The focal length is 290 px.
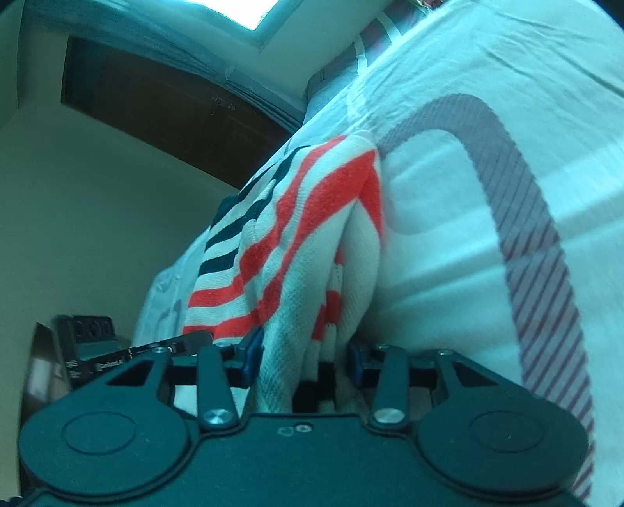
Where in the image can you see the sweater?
(296, 218)

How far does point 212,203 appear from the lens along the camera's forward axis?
7.657ft

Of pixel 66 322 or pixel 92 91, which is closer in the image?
pixel 66 322

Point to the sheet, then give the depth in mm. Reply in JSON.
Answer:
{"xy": [488, 78], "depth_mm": 124}

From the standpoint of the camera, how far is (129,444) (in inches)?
1.73

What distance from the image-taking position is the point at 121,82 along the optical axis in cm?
145.3

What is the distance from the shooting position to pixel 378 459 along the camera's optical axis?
0.154ft

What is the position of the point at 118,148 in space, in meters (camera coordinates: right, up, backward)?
(-1.599, 1.001, -1.896)

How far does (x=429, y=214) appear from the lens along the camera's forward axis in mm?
142

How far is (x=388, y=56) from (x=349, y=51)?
136.4 centimetres

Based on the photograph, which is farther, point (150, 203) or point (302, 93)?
point (150, 203)

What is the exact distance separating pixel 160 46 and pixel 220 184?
1.371 m

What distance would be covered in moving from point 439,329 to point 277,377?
7.1 cm

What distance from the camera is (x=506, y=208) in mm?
104

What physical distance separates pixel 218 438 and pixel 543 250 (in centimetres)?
12.3

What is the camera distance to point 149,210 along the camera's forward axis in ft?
6.576

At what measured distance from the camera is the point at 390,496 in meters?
0.037

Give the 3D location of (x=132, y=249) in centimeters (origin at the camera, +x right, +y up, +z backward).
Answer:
(-131.8, 13.6, -187.1)

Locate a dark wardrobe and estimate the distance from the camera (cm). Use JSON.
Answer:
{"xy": [156, 98], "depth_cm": 164.7}

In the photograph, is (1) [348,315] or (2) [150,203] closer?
(1) [348,315]
